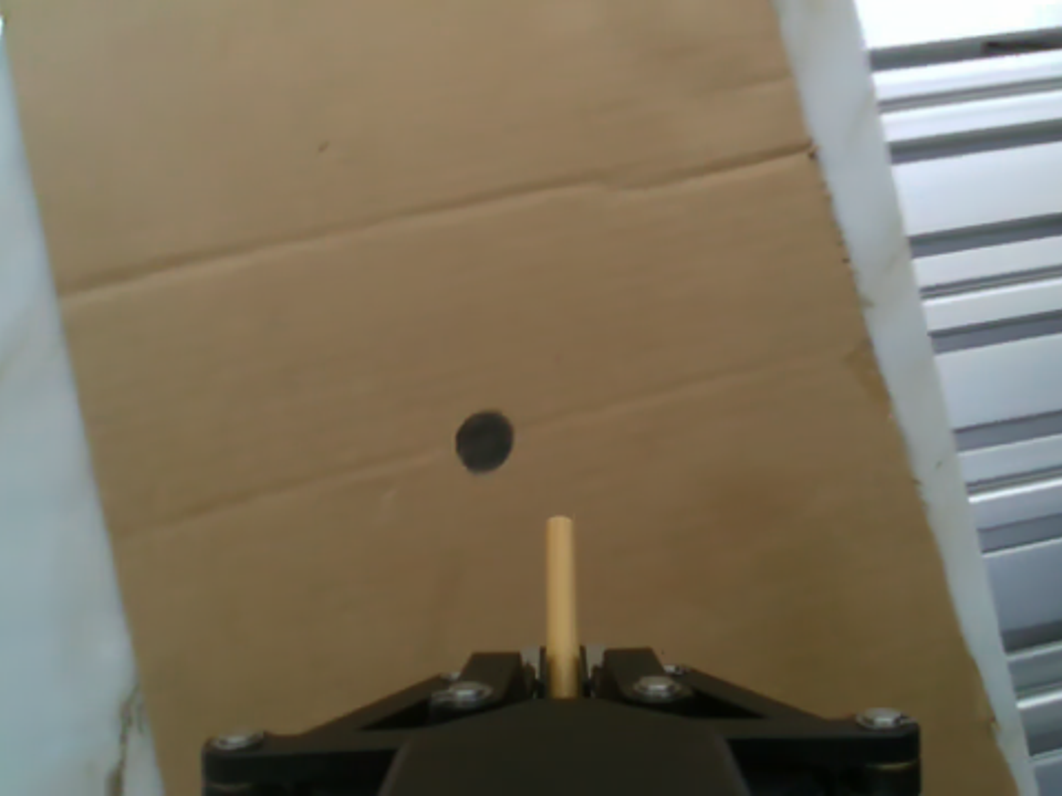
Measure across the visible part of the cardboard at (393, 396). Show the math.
True span ≈ 29.6 cm
Opposite edges: (80, 396), (886, 396)
Apparent span = 886 − 80 = 806 px
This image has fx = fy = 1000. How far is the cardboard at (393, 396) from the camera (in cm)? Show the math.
Depth = focal length × true span / apparent span = 1000 × 29.6 / 806 = 36.7 cm
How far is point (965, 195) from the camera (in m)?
0.412
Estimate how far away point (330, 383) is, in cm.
36.2
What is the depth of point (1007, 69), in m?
0.422
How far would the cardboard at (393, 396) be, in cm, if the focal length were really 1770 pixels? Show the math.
Depth = focal length × true span / apparent span = 1770 × 29.6 / 806 = 65.0 cm
